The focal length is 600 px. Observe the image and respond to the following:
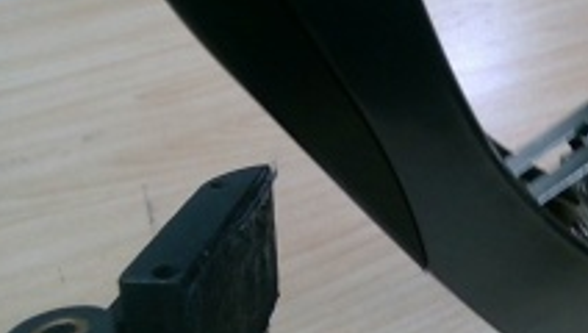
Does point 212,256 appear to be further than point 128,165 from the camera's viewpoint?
No

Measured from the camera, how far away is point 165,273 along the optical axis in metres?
0.075

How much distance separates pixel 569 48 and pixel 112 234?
30.3cm

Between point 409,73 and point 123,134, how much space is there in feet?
0.991

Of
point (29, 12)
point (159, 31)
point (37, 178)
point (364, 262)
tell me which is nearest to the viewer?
point (364, 262)

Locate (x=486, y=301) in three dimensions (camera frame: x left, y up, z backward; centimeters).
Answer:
(-4.0, -2.8, -12.0)

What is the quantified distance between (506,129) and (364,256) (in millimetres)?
121

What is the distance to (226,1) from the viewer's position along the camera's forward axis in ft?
0.255

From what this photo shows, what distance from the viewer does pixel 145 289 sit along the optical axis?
0.072 metres

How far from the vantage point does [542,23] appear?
1.338 feet

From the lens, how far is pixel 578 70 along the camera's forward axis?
1.192 feet

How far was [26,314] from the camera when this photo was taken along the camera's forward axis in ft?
0.921

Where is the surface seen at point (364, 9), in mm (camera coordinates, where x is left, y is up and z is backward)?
(-9, 20, -77)

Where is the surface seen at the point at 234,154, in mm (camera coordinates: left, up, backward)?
(31, 7, -342)

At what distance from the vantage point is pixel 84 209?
0.324 meters

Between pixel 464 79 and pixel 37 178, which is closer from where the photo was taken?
pixel 37 178

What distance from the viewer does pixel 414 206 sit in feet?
0.325

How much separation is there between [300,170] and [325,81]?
9.62 inches

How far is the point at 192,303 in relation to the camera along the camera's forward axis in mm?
72

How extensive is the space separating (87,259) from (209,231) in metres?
0.235

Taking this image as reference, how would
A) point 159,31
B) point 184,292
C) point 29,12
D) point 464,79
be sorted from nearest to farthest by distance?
point 184,292, point 464,79, point 159,31, point 29,12

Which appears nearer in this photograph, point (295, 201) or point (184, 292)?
point (184, 292)
